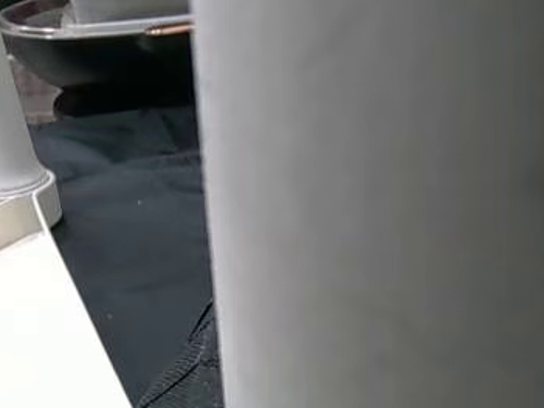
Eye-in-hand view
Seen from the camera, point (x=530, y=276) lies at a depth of 1.7in.
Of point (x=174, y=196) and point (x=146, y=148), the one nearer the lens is point (x=174, y=196).
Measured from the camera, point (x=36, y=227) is 18.4in away.
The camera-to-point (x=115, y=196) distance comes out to 20.5in.
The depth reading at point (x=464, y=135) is 1.6in.
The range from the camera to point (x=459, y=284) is 1.8in.
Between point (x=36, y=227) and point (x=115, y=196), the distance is 2.8in.
